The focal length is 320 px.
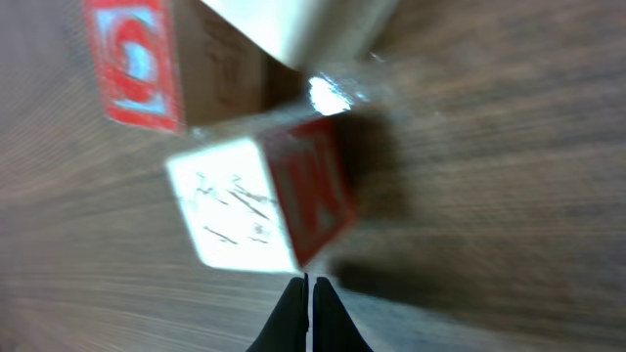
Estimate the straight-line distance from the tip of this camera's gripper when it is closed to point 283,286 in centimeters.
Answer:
2.2

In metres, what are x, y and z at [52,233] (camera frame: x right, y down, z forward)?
(-0.188, 0.042, 0.229)

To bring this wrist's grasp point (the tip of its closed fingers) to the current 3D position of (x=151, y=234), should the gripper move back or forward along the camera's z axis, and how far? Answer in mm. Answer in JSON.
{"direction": "forward", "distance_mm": 58}

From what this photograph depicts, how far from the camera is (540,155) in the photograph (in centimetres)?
6.2

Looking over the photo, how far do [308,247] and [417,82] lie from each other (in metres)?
0.044

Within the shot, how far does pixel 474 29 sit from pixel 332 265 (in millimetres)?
73

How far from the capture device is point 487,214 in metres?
0.071

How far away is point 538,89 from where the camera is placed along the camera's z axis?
59 mm

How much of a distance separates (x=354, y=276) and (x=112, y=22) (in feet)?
0.298

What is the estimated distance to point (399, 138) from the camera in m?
0.076

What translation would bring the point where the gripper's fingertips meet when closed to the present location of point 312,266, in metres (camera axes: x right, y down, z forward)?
(0.001, -0.005, 0.009)

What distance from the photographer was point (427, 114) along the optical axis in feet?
0.233

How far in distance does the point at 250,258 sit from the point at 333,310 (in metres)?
0.022

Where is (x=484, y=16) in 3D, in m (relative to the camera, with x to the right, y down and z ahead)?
(0.034, -0.031, 0.060)

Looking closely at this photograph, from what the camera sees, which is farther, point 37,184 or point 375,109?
point 37,184

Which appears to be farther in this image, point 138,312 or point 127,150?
point 138,312

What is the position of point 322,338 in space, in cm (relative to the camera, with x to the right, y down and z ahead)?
(0.2, 3.1, 6.0)

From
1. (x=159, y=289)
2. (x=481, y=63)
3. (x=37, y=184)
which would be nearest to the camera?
(x=481, y=63)

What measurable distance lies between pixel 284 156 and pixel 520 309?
0.215ft

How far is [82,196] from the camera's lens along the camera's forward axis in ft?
0.597

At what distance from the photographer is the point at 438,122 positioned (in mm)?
71

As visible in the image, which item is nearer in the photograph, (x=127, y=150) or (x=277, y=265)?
(x=277, y=265)

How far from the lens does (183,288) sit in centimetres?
15.3

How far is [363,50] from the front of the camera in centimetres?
7.2

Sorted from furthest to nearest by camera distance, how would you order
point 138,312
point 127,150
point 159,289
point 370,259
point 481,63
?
point 138,312
point 159,289
point 127,150
point 370,259
point 481,63

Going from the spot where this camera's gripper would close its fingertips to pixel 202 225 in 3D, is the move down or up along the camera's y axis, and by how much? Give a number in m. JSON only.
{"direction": "up", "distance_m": 0.023}

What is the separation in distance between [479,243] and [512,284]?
0.038 feet
